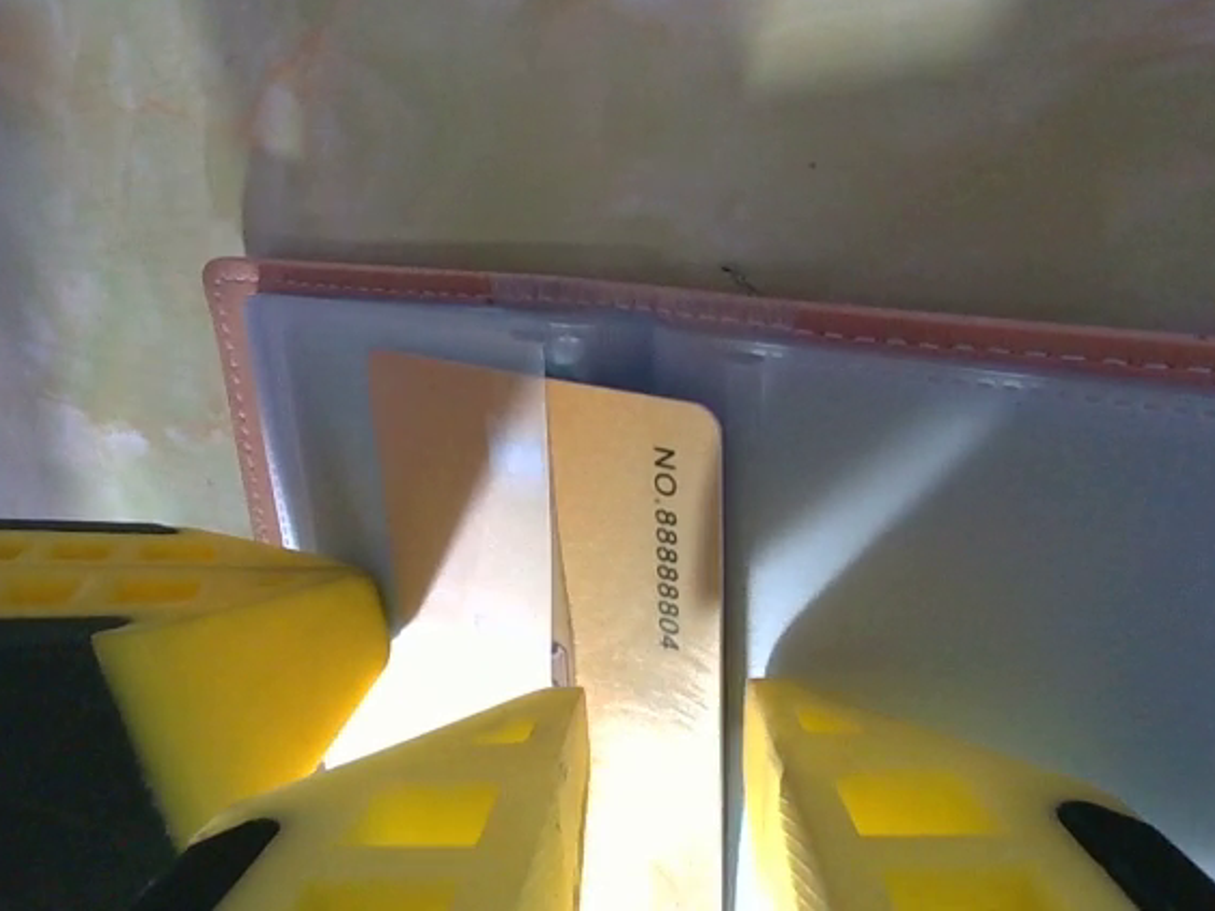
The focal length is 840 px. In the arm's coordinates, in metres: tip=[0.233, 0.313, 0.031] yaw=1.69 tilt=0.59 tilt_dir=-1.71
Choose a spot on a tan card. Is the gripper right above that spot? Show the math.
Tan card: at (636, 459)
Where the gripper would land: (724, 661)
Gap right in the image ≈ -0.012 m
Gap up in the image ≈ 0.025 m
Image right, in the arm's axes = (cos(yaw), sin(yaw)) = (cos(1.69), sin(1.69)) = (-0.119, 0.993)
Image up, in the arm's axes = (-sin(yaw), cos(yaw)) = (-0.993, -0.119)
Move = gap right × image right + gap up × image up = -0.012 × (-0.119, 0.993) + 0.025 × (-0.993, -0.119) = (-0.023, -0.015) m
New position = tip + move = (0.233, 0.313) + (-0.023, -0.015) = (0.210, 0.298) m
Length of the move = √((-0.023)² + (-0.015)²) = 0.027 m
Lined up (within 0.02 m)? 0.027 ≥ 0.02, so no
